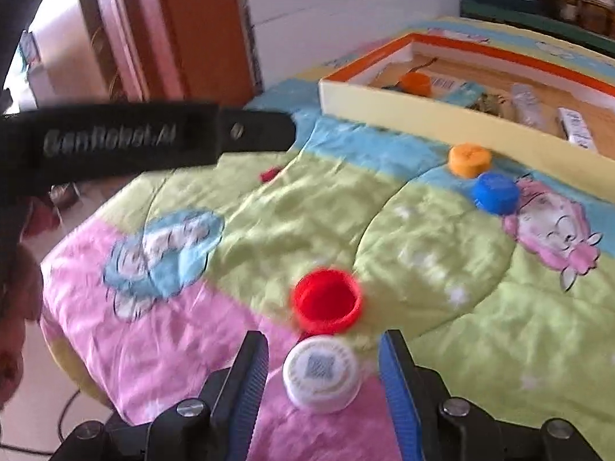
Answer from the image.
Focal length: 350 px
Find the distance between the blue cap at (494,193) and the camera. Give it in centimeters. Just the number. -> 19.3
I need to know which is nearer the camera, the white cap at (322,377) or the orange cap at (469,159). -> white cap
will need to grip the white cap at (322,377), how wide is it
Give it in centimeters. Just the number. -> 2.9
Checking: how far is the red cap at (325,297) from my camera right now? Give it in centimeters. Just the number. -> 15.7
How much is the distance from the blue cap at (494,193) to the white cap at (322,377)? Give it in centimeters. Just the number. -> 14.7
